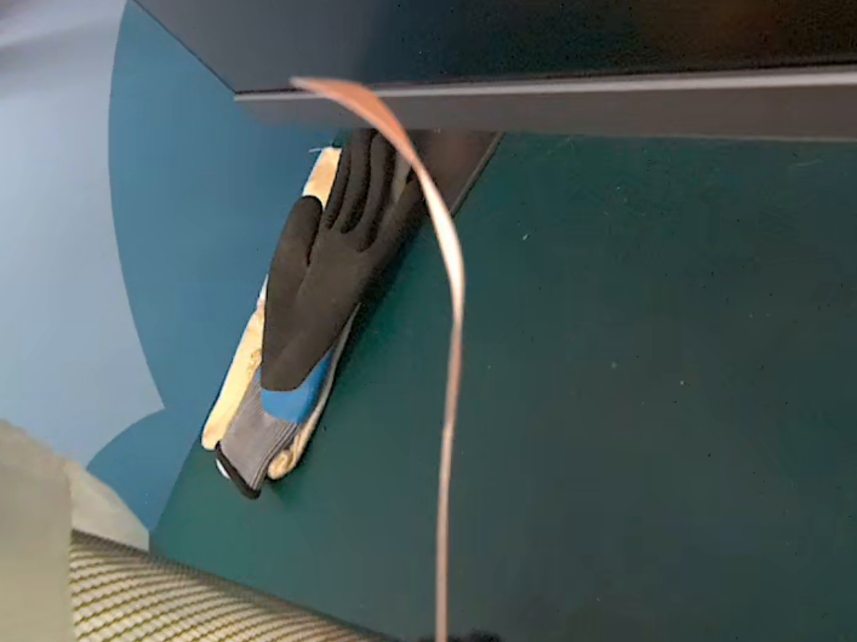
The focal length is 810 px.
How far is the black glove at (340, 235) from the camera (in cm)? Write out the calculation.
Actual size ≈ 16.6 cm
Edges: (263, 350), (394, 155)
Size in the image = √((394 − 263)² + (350 − 155)²) = 235 px
Depth = focal length × actual size ÷ size in the image = 810 × 16.6 ÷ 235 = 57.2 cm
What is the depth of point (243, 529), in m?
0.58
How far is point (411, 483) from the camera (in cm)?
47.3
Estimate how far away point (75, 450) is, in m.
0.70
